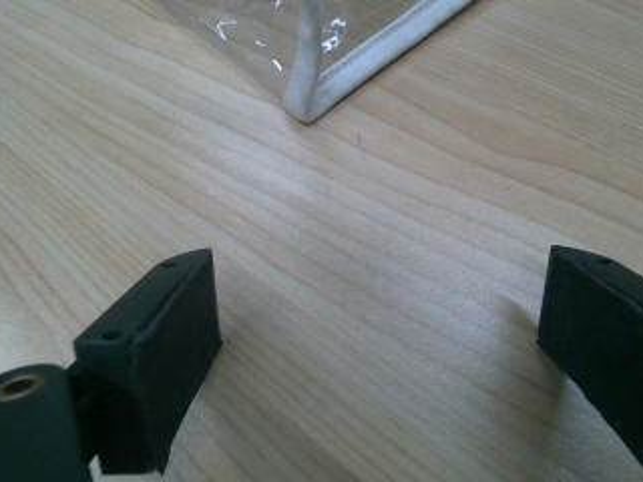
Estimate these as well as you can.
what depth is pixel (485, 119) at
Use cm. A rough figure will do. 13cm
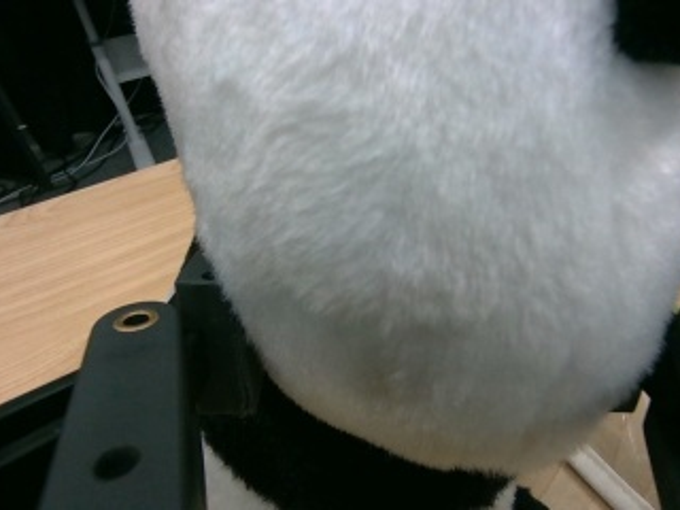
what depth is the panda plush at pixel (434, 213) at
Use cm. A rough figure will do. 5cm
